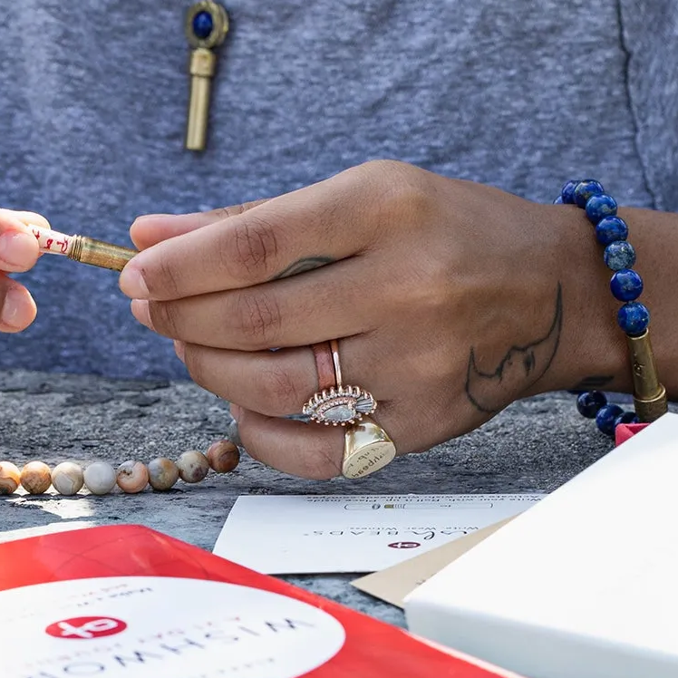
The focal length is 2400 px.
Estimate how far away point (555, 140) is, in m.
0.902
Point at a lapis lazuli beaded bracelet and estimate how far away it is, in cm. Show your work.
Location: (628, 310)
Edge pixels: (595, 179), (636, 419)
Apparent span = √((636 − 595)² + (419 − 179)²) = 243 px
Real span ≈ 7.1 cm
Distance from the camera = focal length × real span ÷ apparent span = 2400 × 7.1 ÷ 243 = 70.1 cm
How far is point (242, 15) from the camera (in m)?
0.900
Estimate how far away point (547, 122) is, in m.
0.902
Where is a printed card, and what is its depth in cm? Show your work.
Location: (352, 529)
Edge pixels: (213, 548), (539, 497)
Apparent span = √((539 − 213)² + (548 − 497)²) = 330 px
Real span ≈ 8.4 cm
Distance from the camera = focal length × real span ÷ apparent span = 2400 × 8.4 ÷ 330 = 61.1 cm
